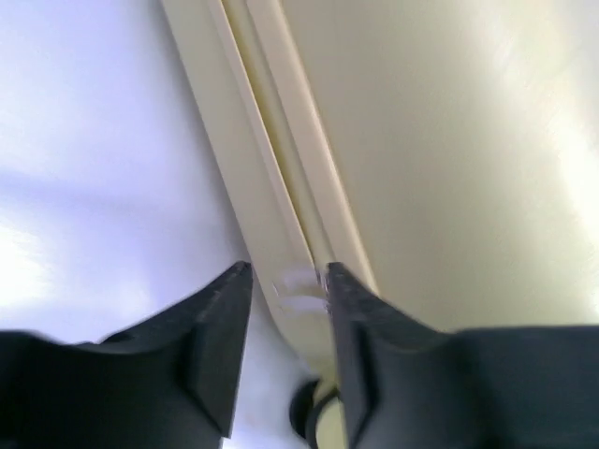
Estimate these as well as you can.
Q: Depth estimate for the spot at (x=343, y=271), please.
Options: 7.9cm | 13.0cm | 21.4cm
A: 13.0cm
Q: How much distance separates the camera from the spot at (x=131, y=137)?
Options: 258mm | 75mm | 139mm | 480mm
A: 258mm
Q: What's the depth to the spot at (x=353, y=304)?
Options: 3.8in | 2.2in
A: 3.8in
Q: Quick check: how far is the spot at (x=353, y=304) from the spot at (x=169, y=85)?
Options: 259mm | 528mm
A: 259mm
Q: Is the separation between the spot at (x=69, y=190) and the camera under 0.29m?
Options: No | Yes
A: Yes
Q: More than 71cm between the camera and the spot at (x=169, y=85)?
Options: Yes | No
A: No
